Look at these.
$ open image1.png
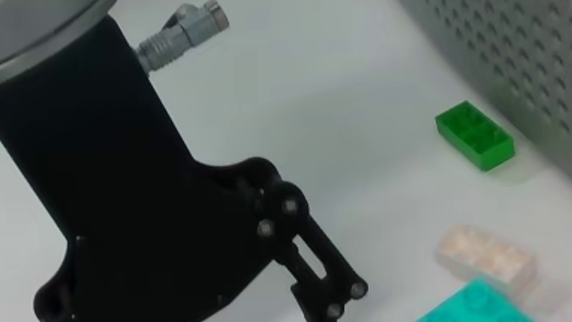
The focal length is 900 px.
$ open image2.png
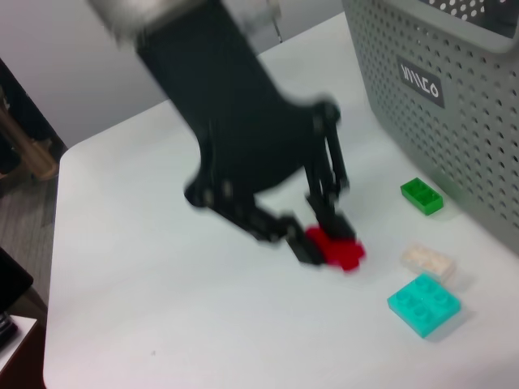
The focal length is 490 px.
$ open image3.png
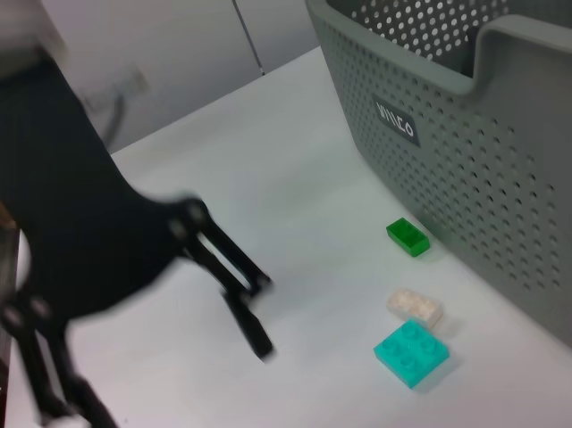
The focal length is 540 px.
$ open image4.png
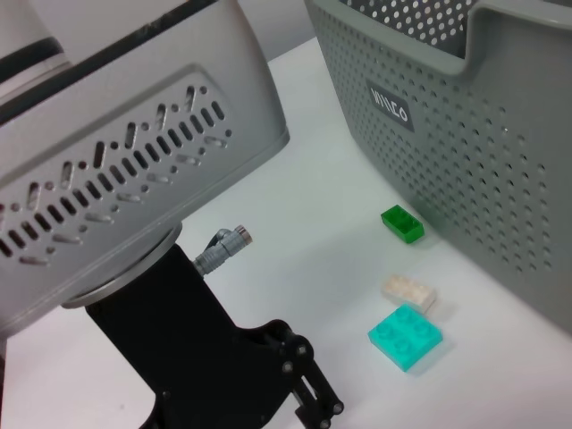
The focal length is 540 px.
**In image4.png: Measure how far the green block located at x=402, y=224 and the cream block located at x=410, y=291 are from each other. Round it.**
About 6 cm.

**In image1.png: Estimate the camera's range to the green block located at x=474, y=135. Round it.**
Depth: 37 cm.

